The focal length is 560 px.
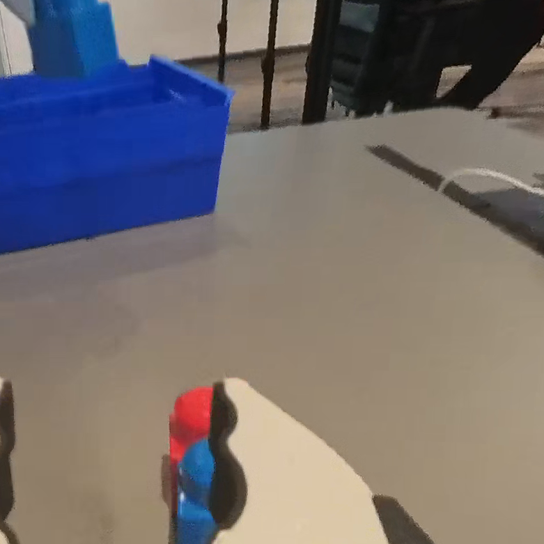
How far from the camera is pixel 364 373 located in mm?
367

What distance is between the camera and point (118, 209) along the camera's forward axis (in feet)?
1.713

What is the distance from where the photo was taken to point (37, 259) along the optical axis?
482 mm

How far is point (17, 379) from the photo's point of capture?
0.331 meters

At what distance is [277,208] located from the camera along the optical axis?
23.27 inches

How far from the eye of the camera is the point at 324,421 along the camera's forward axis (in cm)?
32.4

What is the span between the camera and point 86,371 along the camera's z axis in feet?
1.135

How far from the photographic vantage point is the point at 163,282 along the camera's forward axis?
1.491 ft
